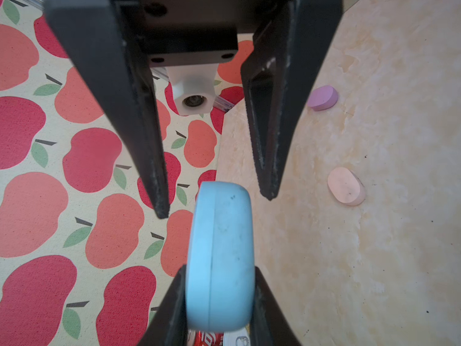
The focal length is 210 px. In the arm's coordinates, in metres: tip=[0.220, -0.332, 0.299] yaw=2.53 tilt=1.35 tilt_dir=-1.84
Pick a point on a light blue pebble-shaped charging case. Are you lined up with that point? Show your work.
Light blue pebble-shaped charging case: pixel (221, 256)
Going straight down, the gripper lands at: (444, 310)
Offset right in the picture ~ 0.018 m (measured in the arm's xy plane; from this camera angle, the point appears left of the landing spot)
Offset up in the picture ~ 0.003 m
Picture right, in the arm's axes = (cos(yaw), sin(yaw)) = (cos(2.53), sin(2.53)) = (-0.819, 0.574)
Picture up, in the arm's axes = (-sin(yaw), cos(yaw)) = (-0.574, -0.819)
Move = offset right * picture right + offset up * picture up = 0.018 * (-0.819, 0.574) + 0.003 * (-0.574, -0.819) = (-0.016, 0.008) m
Goal = tip + move = (0.220, -0.332) + (-0.016, 0.008) = (0.204, -0.324) m
Length of the move = sqrt((-0.016)**2 + 0.008**2) = 0.018 m
Lined up (within 0.02 m)? 0.018 < 0.02, so yes
